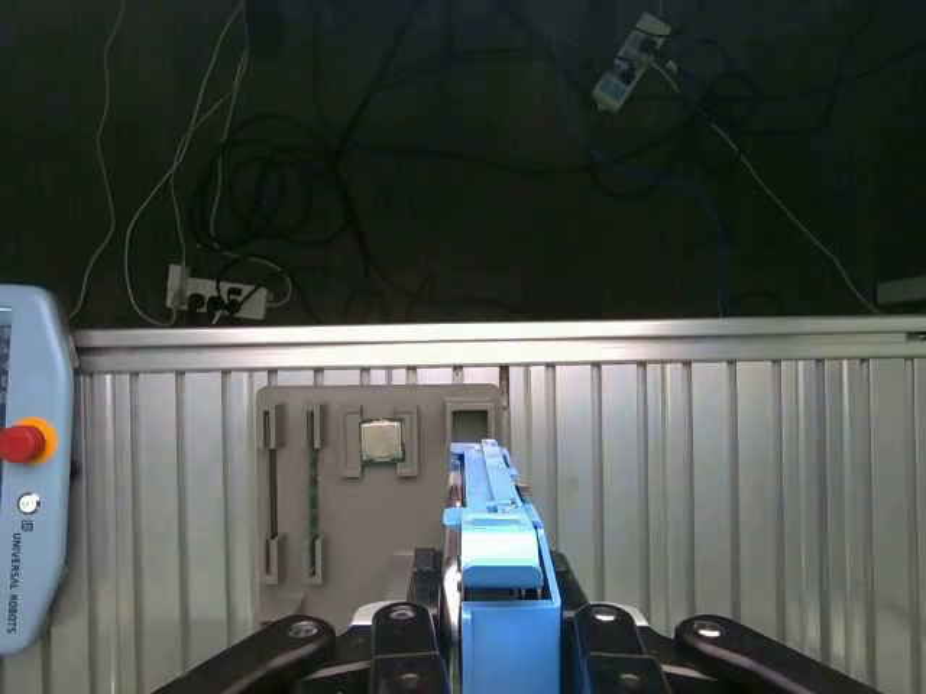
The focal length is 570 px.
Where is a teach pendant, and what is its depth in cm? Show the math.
Position in the image: (29, 476)
Endpoints: (37, 288), (37, 636)
Size in the image = 636 - 288 = 348 px
Physical size ≈ 28.2 cm
Depth = focal length · physical size / size in the image = 570 · 28.2 / 348 = 46.2 cm
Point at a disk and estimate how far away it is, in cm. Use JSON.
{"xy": [498, 535], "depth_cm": 13.5}
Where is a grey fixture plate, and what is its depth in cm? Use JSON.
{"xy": [381, 476], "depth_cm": 48.3}
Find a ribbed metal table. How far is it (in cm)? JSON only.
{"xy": [724, 476], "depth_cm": 49.8}
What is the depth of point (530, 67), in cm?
132.4
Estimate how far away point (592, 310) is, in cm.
133.3
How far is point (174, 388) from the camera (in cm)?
48.9
